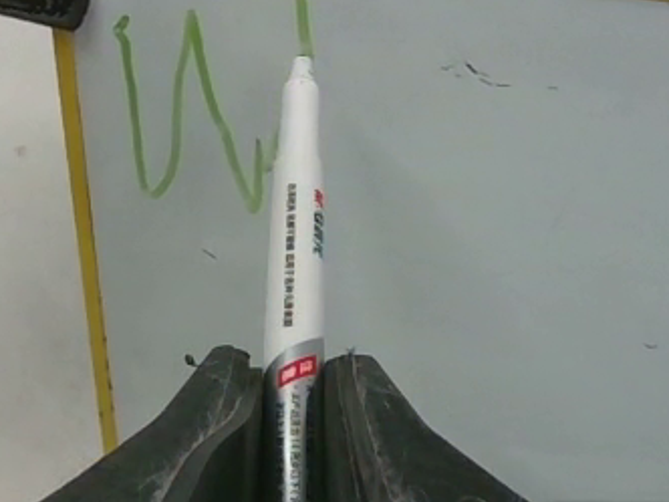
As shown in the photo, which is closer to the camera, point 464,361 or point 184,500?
point 184,500

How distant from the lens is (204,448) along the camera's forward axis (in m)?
0.094

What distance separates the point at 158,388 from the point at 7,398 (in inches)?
4.67

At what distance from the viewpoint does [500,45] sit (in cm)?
20.0

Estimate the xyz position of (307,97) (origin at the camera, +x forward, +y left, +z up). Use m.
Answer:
(0.178, 0.006, 0.031)

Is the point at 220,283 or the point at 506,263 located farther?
the point at 220,283

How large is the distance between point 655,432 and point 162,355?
0.150 metres

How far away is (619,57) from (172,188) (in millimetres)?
124

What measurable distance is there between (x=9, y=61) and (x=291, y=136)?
370 mm

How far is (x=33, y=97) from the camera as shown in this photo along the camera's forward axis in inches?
18.47

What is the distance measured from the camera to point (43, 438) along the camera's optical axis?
14.23 inches

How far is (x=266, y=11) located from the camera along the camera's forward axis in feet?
0.699

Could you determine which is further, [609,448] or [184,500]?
[609,448]

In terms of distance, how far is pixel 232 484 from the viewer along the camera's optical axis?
0.093 metres

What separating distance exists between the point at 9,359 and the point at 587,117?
28.2 cm

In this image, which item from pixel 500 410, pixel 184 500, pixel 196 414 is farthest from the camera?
pixel 500 410

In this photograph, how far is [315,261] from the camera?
153 millimetres

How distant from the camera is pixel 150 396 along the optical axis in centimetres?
29.3

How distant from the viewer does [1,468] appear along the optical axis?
1.166ft

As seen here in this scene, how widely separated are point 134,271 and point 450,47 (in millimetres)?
121

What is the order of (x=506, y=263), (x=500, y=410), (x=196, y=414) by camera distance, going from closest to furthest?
(x=196, y=414)
(x=506, y=263)
(x=500, y=410)

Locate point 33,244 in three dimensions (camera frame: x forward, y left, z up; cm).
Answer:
(41.6, 14.5, 0.3)

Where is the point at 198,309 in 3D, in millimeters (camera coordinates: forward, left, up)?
(267, 42, -18)
